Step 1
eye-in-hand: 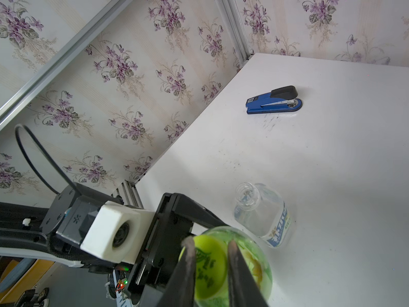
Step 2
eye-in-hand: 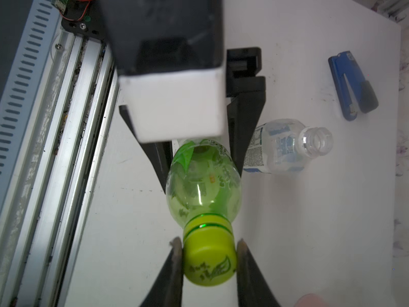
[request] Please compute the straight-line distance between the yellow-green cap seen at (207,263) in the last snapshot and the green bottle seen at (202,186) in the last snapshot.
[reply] 0.038 metres
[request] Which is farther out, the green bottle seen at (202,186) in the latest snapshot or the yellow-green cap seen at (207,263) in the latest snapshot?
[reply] Looks like the green bottle.
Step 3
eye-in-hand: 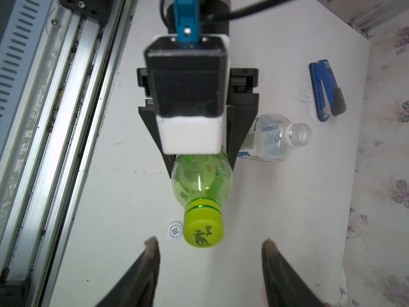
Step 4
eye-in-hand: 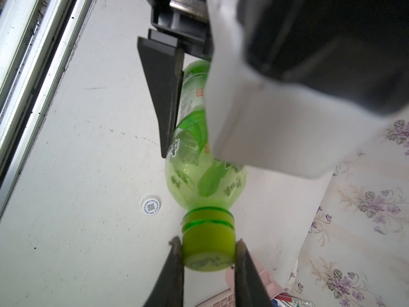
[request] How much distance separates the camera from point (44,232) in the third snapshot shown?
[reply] That's 0.283 metres.
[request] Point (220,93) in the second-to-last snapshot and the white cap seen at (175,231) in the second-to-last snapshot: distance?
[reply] Roughly 0.331 metres.
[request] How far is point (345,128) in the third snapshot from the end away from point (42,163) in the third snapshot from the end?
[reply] Roughly 0.629 metres in a straight line.
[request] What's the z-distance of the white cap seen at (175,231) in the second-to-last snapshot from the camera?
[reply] I'd say 0.347 metres.
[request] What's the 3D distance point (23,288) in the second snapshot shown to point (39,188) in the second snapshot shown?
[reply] Roughly 0.135 metres.
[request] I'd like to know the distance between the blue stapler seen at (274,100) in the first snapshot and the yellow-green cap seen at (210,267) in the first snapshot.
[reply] Roughly 0.467 metres in a straight line.
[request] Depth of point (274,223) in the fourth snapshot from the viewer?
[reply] Maybe 0.474 metres.
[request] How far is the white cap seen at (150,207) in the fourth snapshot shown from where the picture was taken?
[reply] I'd say 0.309 metres.
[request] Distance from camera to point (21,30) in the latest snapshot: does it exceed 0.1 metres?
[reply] yes
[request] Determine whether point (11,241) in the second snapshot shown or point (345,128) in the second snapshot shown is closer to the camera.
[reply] Point (11,241) in the second snapshot shown is nearer the lens.
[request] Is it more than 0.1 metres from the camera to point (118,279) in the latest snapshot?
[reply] yes
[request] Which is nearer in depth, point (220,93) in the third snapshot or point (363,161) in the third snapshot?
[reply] Point (220,93) in the third snapshot, by the look of it.
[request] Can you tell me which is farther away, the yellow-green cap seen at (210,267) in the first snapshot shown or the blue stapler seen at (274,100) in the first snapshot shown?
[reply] The blue stapler lies farther out.
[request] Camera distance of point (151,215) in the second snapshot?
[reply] Roughly 0.309 metres.
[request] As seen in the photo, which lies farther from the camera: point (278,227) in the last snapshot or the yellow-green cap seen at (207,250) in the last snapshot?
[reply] My answer is point (278,227) in the last snapshot.
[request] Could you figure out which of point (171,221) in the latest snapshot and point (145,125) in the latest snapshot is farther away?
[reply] Point (171,221) in the latest snapshot lies farther out.
